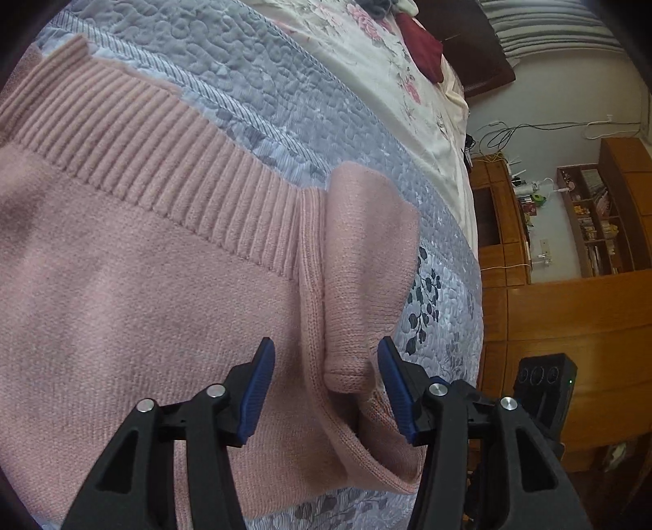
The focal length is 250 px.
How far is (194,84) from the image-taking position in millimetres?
141

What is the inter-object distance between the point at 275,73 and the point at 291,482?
0.380 meters

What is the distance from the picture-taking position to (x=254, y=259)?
14.6cm

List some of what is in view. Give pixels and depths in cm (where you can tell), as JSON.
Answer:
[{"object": "grey quilt", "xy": [244, 61]}, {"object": "pink sweater", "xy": [142, 285], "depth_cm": 9.5}]

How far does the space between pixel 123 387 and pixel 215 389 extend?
5.6cm

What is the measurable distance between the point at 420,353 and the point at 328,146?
0.299 m

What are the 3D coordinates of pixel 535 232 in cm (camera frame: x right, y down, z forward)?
(200.8, -43.9, 174.9)

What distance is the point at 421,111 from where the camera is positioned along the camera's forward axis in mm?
540

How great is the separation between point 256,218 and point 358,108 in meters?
0.279

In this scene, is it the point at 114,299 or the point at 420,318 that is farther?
the point at 420,318

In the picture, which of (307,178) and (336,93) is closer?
(307,178)

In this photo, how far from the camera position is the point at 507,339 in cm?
129.2

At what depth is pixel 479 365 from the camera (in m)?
1.363

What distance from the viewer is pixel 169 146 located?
0.340 feet

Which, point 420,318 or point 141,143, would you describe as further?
point 420,318

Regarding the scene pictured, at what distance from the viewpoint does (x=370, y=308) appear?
0.505ft

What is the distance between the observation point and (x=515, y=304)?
132.2 centimetres

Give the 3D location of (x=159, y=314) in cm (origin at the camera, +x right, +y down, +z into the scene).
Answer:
(-7.9, 1.8, 10.0)
